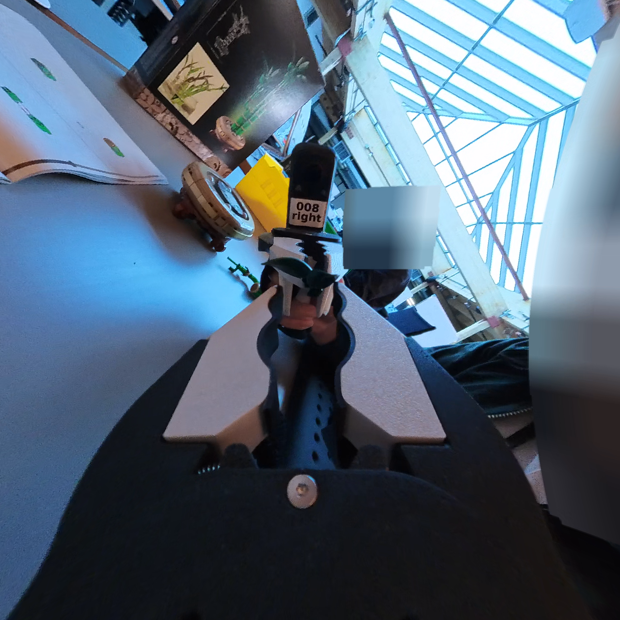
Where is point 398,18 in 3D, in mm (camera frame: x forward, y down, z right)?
(4915, -5507, 1669)

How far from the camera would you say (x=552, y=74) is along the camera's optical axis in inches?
158.53

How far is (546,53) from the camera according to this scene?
383.9cm

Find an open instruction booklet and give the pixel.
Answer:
(67,134)

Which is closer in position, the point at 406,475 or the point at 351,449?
the point at 406,475

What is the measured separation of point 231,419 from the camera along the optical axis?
0.07 meters

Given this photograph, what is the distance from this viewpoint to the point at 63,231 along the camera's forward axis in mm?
166

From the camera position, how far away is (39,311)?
0.13 metres

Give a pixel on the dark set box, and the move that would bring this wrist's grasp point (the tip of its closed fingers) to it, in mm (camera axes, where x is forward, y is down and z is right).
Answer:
(228, 80), offset (253, -344, -127)

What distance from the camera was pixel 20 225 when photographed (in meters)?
0.14

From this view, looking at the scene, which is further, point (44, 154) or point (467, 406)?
point (44, 154)

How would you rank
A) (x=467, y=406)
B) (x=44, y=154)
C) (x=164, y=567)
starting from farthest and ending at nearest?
(x=44, y=154) → (x=467, y=406) → (x=164, y=567)

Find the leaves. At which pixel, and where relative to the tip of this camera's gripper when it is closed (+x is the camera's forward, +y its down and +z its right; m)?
(292, 266), offset (-0.014, -0.009, -0.009)

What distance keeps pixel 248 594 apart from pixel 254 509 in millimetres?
11

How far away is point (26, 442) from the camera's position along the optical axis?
0.337ft

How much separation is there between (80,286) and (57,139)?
125 millimetres

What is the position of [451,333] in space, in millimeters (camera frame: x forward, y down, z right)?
(3914, 352, 2126)

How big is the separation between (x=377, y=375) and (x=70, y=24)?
0.57 metres

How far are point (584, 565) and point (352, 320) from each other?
0.26 metres

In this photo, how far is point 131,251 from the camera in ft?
0.68
